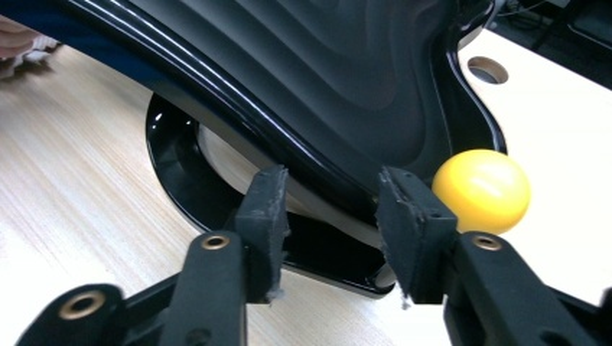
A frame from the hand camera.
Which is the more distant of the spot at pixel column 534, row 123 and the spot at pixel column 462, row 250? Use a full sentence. Of the two, the spot at pixel column 534, row 123 and the spot at pixel column 462, row 250, the farther is the spot at pixel column 534, row 123.
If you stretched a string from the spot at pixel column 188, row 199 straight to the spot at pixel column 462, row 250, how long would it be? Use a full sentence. Measured in 3D, the distance from the spot at pixel column 188, row 199 to the spot at pixel column 462, row 250 is 21.0 cm.
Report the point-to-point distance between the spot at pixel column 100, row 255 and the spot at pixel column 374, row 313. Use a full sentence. From the spot at pixel column 100, row 255 to the spot at pixel column 374, row 313 it is 19.3 cm.
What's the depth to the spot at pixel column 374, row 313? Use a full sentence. From the look of it, the spot at pixel column 374, row 313 is 21.5 cm from the camera.
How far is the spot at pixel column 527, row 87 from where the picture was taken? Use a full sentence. The depth of the spot at pixel column 527, row 87 is 36.6 cm.
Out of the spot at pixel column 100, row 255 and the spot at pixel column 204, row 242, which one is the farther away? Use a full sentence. Looking at the spot at pixel column 100, row 255 and the spot at pixel column 204, row 242, the one further back is the spot at pixel column 100, row 255.
